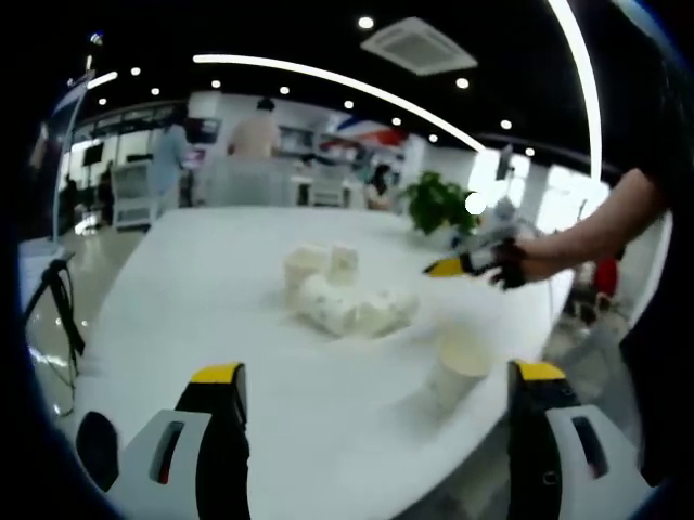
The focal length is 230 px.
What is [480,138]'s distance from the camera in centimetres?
458.6

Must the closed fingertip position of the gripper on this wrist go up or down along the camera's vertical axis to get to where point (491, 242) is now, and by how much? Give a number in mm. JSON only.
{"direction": "up", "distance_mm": 91}

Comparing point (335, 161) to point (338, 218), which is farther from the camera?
point (335, 161)

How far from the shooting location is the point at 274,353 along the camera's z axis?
0.277 meters

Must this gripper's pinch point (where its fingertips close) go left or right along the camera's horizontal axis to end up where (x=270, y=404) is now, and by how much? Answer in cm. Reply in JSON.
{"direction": "left", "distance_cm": 10.7}

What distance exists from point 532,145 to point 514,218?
4.963 meters

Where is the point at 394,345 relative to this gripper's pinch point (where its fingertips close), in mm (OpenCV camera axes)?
(40, 72, 223)

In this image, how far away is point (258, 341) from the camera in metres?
0.288

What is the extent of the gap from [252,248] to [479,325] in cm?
59.6

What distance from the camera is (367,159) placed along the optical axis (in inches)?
174.09

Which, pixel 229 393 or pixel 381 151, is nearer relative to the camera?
pixel 229 393

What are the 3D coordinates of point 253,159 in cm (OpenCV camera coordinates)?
(-57.7, -52.9, 94.8)

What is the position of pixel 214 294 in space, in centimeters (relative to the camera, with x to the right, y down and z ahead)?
(-28.7, 5.0, 35.3)

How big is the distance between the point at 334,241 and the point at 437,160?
6.452m

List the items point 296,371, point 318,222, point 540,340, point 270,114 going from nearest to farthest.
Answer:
point 296,371
point 540,340
point 318,222
point 270,114

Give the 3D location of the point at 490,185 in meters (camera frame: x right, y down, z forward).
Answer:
(3.082, -2.071, 5.079)

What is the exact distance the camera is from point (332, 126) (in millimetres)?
4751

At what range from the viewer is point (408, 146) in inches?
230.68

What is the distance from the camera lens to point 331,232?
84.5cm

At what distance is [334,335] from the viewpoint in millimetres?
341

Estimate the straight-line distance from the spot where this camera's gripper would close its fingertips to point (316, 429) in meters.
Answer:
0.148

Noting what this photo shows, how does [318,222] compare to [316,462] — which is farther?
[318,222]

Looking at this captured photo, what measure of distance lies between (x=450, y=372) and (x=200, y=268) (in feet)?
1.701

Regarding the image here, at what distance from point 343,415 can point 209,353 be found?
7.54 inches

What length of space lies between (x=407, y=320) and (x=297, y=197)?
282.0cm

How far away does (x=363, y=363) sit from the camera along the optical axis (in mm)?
300

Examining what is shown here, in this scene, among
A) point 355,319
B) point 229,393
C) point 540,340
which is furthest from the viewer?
point 540,340
